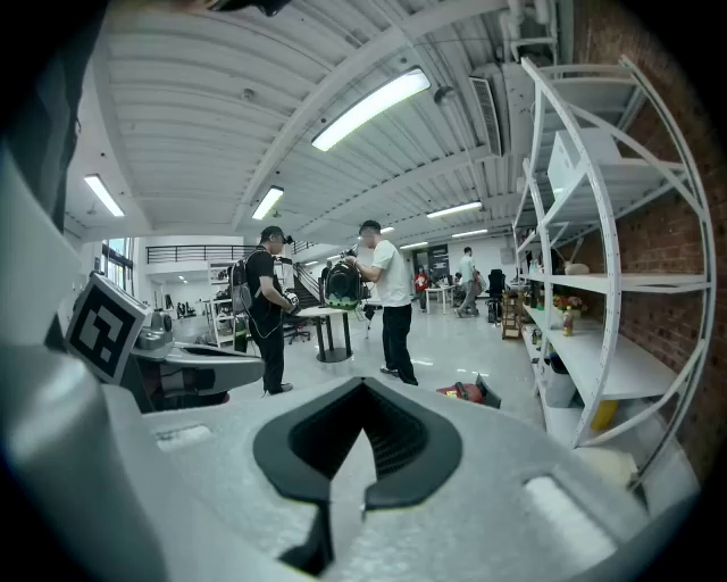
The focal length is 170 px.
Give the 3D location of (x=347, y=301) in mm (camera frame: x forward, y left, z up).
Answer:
(1447, 158, -83)

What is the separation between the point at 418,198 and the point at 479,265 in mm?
3115

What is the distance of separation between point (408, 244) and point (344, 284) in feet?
15.480

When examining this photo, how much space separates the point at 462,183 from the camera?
2841 millimetres

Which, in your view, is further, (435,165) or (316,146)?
(435,165)

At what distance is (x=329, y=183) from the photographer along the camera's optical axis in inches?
105.55

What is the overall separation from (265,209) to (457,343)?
388.3 centimetres

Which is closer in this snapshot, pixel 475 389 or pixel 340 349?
pixel 475 389

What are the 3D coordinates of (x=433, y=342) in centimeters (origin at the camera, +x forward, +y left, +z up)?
(267.8, -112.3, -84.1)

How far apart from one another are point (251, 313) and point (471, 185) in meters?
4.262

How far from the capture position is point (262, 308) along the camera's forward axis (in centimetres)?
128.0

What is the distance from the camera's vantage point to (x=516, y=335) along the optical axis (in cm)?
217.0

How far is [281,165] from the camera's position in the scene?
1.983 metres

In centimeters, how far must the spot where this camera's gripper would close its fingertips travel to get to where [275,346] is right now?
153.6

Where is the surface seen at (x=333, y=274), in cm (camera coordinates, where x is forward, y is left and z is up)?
(142.1, 27.1, 14.7)

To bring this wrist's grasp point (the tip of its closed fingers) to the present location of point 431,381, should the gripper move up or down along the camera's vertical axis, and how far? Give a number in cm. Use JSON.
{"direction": "down", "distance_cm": 87.7}

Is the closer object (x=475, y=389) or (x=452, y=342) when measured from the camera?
(x=475, y=389)

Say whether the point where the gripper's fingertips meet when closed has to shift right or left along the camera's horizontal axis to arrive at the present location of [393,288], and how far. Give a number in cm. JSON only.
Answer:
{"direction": "right", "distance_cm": 25.0}

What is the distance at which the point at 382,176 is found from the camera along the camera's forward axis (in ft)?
8.677

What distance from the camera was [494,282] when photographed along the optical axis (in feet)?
14.336

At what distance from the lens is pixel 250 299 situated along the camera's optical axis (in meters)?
1.246

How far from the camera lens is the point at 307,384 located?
172.5cm

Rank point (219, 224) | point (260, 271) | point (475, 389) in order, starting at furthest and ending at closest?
1. point (219, 224)
2. point (260, 271)
3. point (475, 389)

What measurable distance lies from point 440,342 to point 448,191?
311.8 cm

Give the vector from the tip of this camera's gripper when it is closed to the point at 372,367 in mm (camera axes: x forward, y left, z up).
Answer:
(1963, -88, -907)

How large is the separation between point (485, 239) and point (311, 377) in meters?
5.982

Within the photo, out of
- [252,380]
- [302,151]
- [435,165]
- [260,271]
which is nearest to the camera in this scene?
[252,380]
